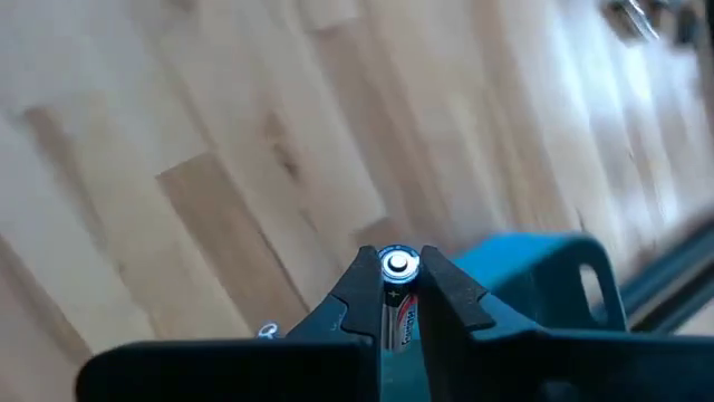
- which one is more distant the surface at (104, 91) or the surface at (618, 236)
- The surface at (618, 236).
- Checking: how far is the surface at (113, 342) from my camera right now?
- 9.3 inches.
- Need depth of the surface at (413, 16) from the camera.
- 11.0 inches.
- Say whether the surface at (204, 267) sits closer to the lens than the surface at (630, 319) does.
- Yes.
- Report the depth value at the surface at (287, 262).
- 10.6 inches.
